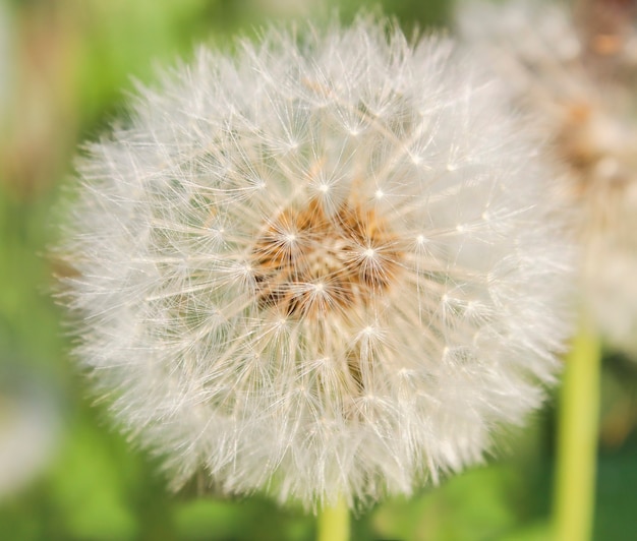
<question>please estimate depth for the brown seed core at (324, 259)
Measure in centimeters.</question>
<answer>11 cm</answer>
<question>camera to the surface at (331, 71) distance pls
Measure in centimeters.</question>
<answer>11 cm</answer>
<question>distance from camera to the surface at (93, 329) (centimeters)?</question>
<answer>11 cm</answer>
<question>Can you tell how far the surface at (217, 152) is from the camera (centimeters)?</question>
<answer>11 cm</answer>
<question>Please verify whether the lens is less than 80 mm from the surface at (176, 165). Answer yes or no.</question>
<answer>no</answer>
